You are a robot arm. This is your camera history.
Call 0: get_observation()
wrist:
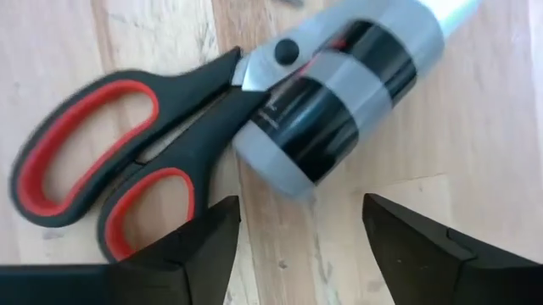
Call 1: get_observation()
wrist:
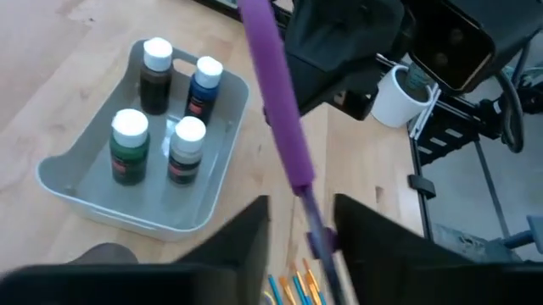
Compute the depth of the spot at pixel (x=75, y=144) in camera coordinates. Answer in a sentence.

The z-distance from the camera to the spot at pixel (x=75, y=144) is 24.8 cm.

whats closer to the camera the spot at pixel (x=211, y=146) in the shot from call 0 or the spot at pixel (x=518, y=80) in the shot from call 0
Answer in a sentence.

Between the spot at pixel (x=211, y=146) in the shot from call 0 and the spot at pixel (x=518, y=80) in the shot from call 0, the one closer to the camera is the spot at pixel (x=211, y=146) in the shot from call 0.

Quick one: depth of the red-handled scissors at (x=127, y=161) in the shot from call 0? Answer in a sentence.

The range from the camera to the red-handled scissors at (x=127, y=161) in the shot from call 0 is 10.5 cm.

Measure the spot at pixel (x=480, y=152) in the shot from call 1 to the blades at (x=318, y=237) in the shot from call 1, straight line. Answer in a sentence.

The distance from the spot at pixel (x=480, y=152) in the shot from call 1 to the blades at (x=318, y=237) in the shot from call 1 is 235.0 cm.

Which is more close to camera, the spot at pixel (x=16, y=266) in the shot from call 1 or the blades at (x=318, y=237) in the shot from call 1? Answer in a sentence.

Of the blades at (x=318, y=237) in the shot from call 1 and the spot at pixel (x=16, y=266) in the shot from call 1, the one nearer the lens is the blades at (x=318, y=237) in the shot from call 1.

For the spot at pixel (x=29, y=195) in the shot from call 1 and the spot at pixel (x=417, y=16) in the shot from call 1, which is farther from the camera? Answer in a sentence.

For the spot at pixel (x=29, y=195) in the shot from call 1 versus the spot at pixel (x=417, y=16) in the shot from call 1, the deeper object is the spot at pixel (x=29, y=195) in the shot from call 1.

